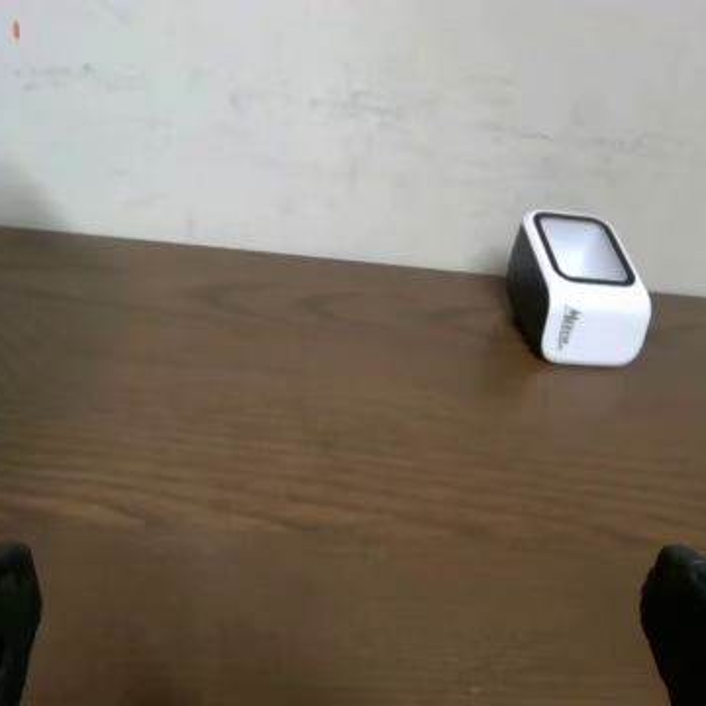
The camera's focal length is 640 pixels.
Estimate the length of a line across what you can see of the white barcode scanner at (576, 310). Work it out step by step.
Real span ~ 12.8 cm
Edges: (571, 364), (587, 216)
Span in pixels = sqrt((587 - 571)**2 + (364 - 216)**2) = 149 px
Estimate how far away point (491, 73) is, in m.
0.539
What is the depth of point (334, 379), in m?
0.447
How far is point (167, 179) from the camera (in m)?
0.568
